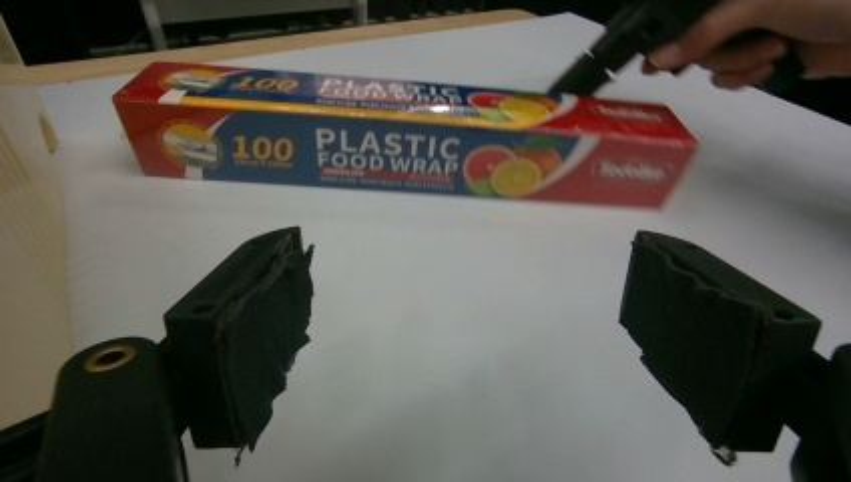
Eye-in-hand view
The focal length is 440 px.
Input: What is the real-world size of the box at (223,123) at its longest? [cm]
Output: 34.1 centimeters
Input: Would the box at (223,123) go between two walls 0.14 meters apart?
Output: yes
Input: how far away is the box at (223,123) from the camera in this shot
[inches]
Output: 10.0 inches
